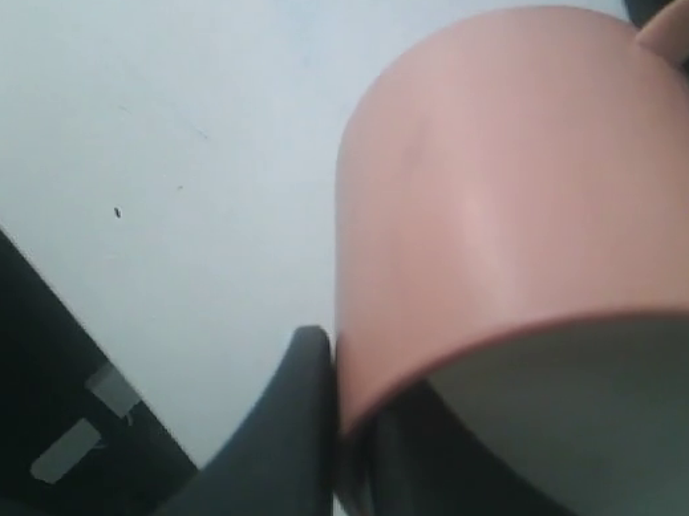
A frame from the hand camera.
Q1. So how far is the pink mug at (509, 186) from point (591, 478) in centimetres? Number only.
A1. 7.1

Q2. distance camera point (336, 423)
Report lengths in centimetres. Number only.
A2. 10.3

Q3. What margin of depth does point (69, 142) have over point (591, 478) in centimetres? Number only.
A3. 13.6

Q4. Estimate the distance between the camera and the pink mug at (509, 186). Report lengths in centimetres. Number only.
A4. 9.5

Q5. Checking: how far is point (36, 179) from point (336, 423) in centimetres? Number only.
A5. 21.9

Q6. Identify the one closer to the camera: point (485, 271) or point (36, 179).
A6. point (485, 271)

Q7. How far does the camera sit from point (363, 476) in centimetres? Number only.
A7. 10.6

